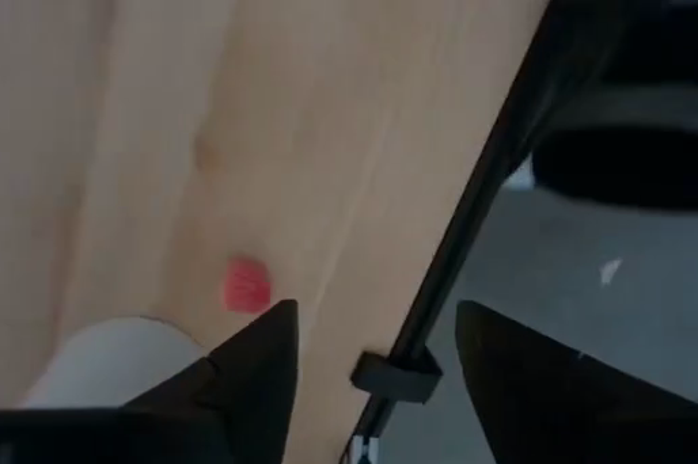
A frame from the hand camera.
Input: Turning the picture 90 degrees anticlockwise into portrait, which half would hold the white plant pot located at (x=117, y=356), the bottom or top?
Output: bottom
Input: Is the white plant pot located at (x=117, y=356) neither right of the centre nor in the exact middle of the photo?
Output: yes
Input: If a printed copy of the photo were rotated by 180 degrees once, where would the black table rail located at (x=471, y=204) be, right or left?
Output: left
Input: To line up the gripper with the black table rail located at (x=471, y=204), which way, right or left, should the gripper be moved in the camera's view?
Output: right
